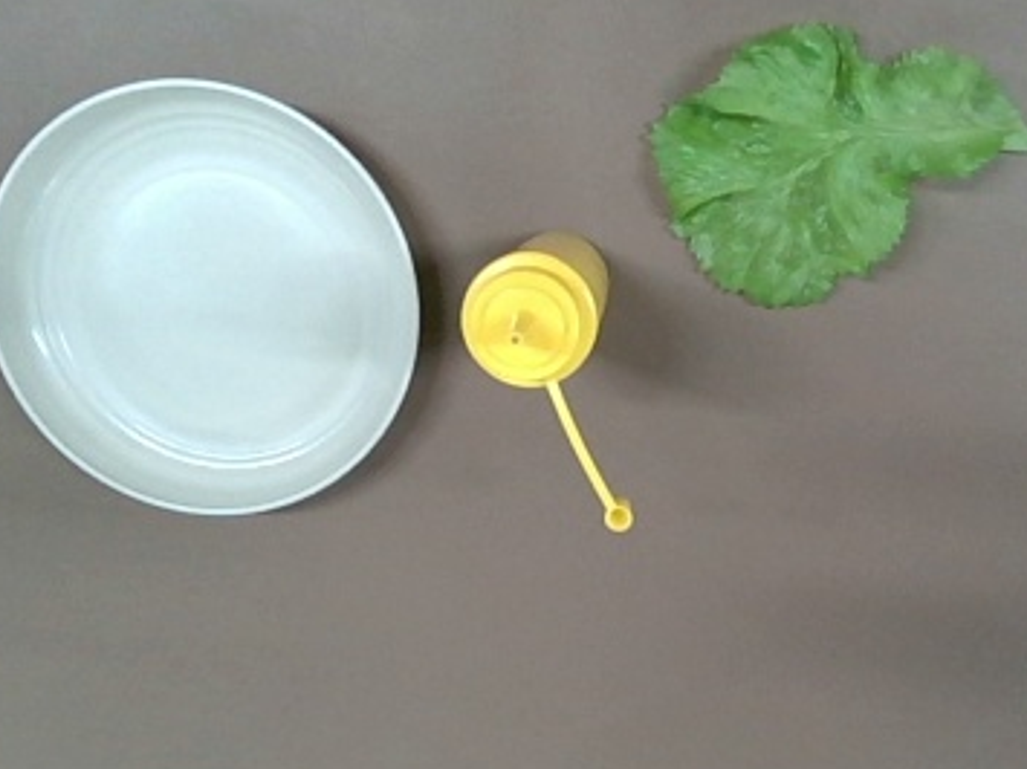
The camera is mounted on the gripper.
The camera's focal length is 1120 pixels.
From where this photo was taken, how far away is the leaf?
=> about 505 millimetres
Is the leaf's width under 200 millimetres? (Y/N)
=> Y
